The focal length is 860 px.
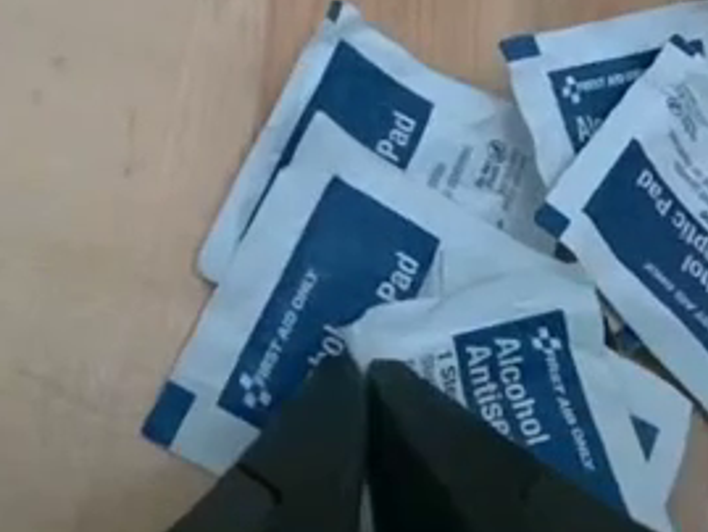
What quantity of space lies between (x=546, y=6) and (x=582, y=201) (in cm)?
4.0

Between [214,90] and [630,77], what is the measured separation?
7.4 cm

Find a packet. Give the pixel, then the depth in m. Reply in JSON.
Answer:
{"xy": [532, 380], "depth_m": 0.124}

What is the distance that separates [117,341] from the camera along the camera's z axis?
10.8cm

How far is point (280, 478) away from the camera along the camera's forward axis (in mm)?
73

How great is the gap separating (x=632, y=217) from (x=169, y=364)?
78 millimetres

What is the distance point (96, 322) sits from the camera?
10.7 cm

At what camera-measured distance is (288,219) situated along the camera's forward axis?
0.120m

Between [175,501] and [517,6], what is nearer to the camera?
[175,501]

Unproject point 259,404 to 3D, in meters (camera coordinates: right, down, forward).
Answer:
(-0.013, 0.018, 0.111)

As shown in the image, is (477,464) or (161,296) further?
(161,296)

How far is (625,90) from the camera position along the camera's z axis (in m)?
0.151

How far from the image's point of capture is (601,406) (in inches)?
4.99

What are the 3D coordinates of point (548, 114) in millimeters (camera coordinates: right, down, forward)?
(31, -25, 142)

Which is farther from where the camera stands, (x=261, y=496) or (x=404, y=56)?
(x=404, y=56)

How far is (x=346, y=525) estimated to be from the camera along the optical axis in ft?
0.216

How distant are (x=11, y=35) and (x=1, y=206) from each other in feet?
0.085

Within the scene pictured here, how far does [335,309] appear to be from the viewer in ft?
0.387
